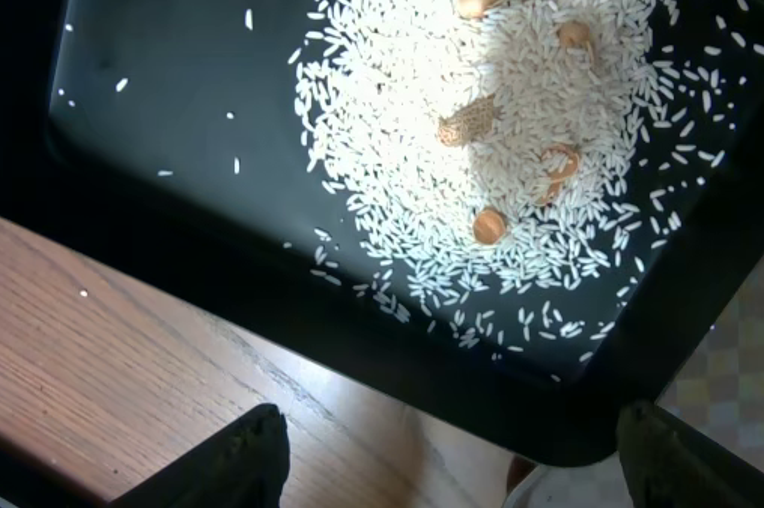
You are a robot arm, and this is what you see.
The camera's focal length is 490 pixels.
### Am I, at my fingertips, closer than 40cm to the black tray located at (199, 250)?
yes

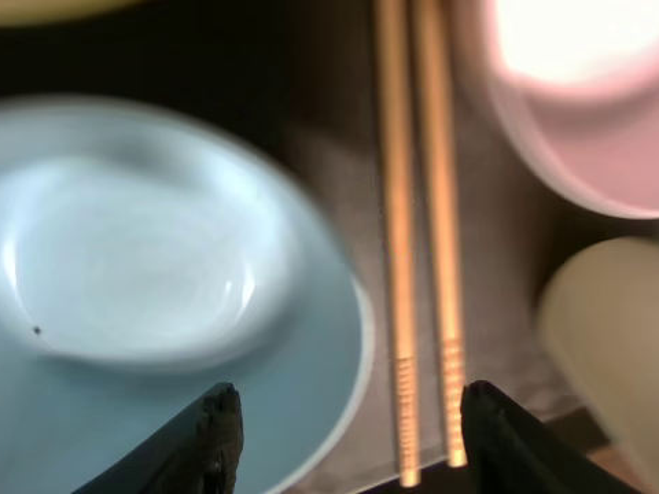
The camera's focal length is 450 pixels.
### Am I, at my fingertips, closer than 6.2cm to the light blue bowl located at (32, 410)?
no

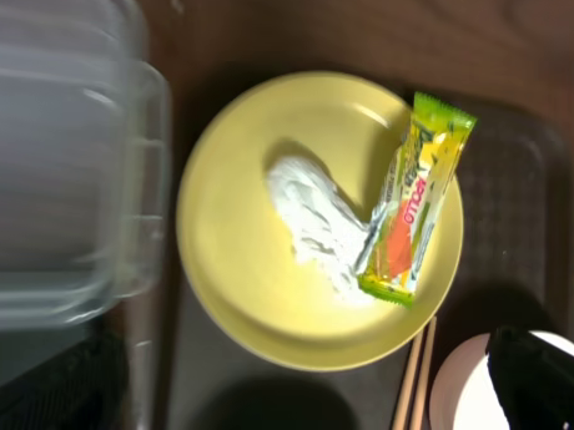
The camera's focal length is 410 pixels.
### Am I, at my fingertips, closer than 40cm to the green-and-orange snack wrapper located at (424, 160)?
yes

